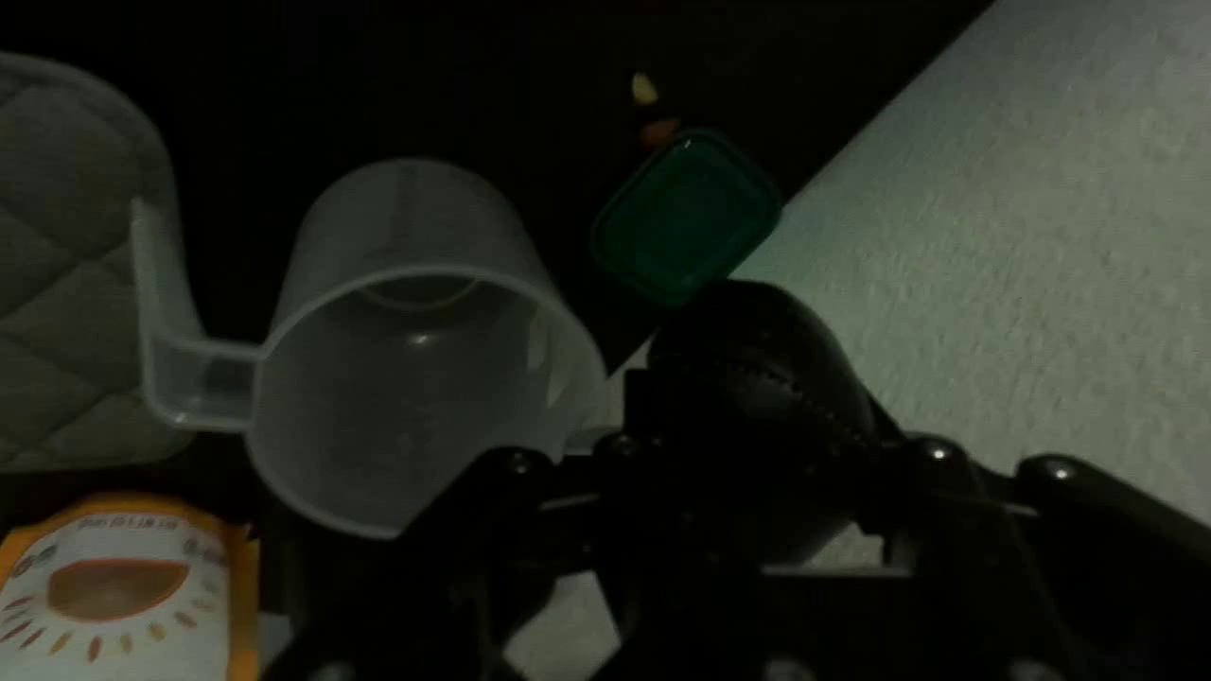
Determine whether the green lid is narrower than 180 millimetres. yes
